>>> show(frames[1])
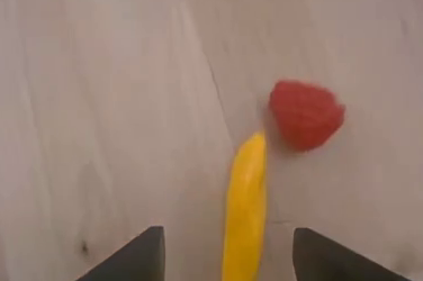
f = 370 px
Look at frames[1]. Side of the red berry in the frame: right.
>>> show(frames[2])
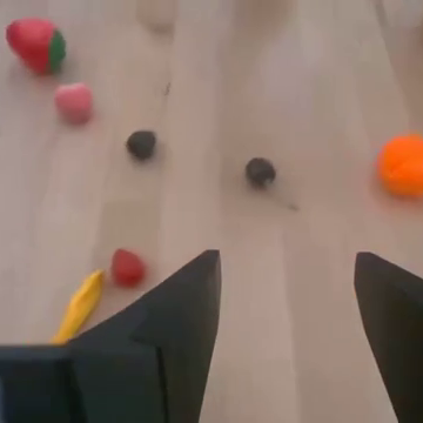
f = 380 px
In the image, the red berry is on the left.
